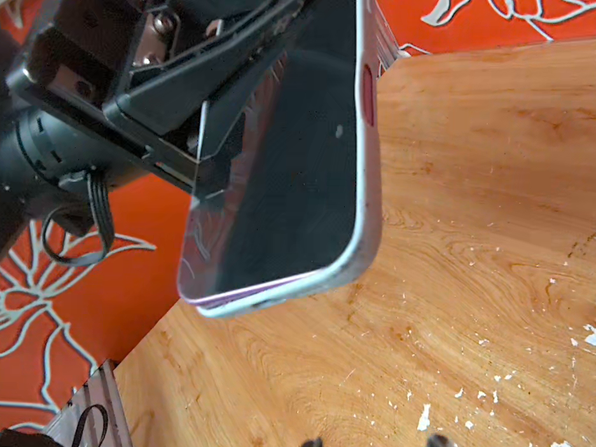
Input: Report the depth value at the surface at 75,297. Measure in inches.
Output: 28.1 inches.
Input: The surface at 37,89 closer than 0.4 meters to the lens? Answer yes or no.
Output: Yes.
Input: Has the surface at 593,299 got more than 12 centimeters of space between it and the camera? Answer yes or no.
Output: Yes.
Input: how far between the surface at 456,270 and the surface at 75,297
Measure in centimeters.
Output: 57.6 centimeters.
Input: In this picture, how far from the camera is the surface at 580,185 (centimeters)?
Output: 36.5 centimeters.
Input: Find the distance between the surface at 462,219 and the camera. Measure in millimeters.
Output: 439 millimeters.
